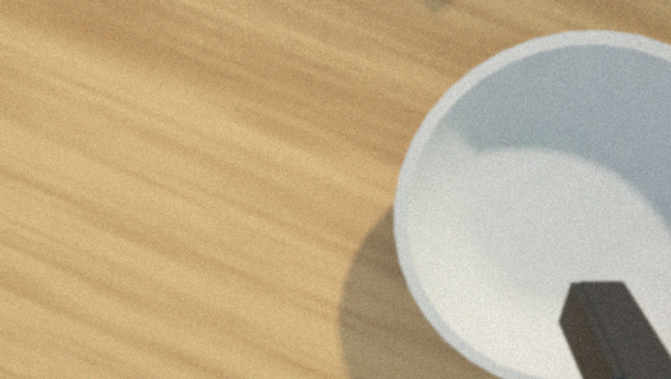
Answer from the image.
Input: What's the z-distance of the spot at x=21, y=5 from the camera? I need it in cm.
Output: It's 20.3 centimeters away.
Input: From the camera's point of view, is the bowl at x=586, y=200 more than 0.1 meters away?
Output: yes
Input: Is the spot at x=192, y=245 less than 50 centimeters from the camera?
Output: yes
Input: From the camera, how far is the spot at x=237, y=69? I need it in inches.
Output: I'd estimate 7.8 inches.
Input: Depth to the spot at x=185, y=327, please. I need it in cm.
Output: Roughly 20.8 centimeters.
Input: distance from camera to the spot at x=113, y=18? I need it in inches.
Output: Somewhere near 7.9 inches.
